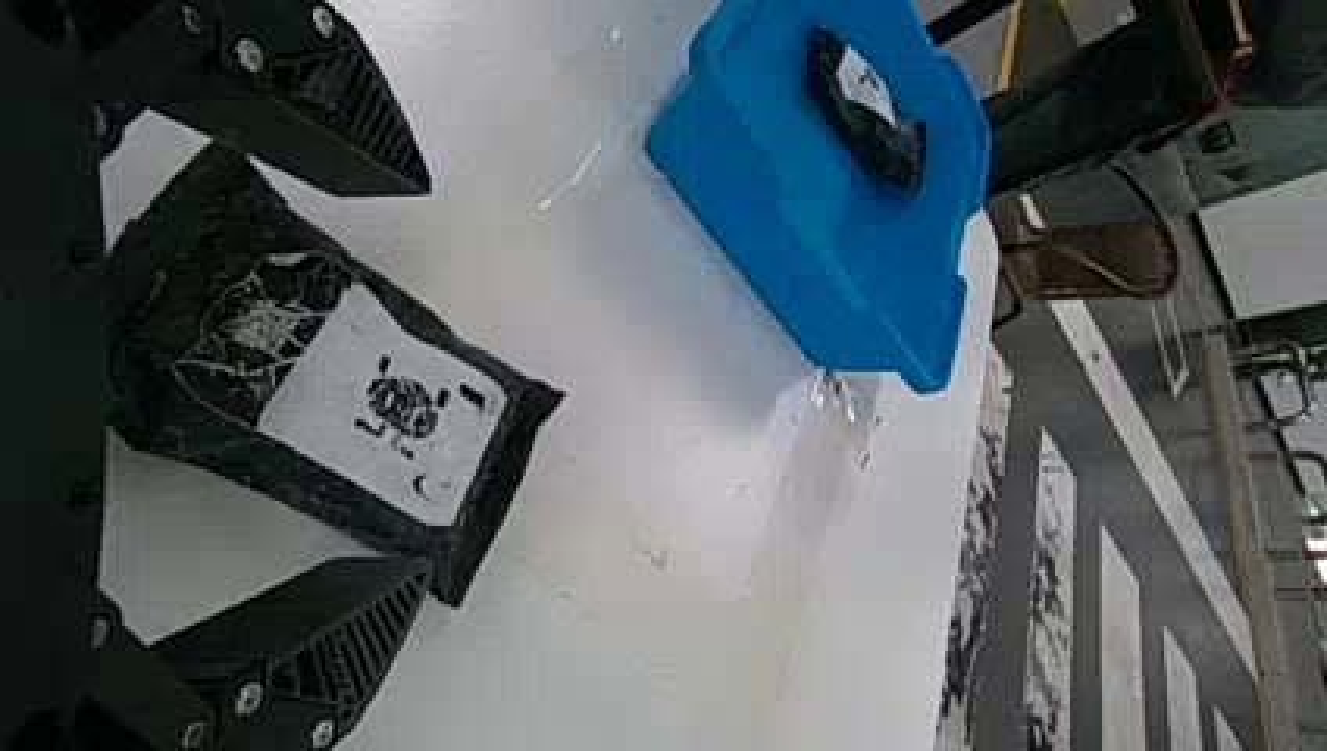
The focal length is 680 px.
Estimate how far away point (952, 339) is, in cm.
41.9
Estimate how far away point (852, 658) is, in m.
0.40
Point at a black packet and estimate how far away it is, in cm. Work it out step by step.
Location: (295, 383)
Edges: (256, 491), (367, 266)
Apparent size = √((367 − 256)² + (491 − 266)²) = 251 px
True size ≈ 7.8 cm
Depth = focal length × true size ÷ apparent size = 680 × 7.8 ÷ 251 = 21.1 cm
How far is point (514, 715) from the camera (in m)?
0.25
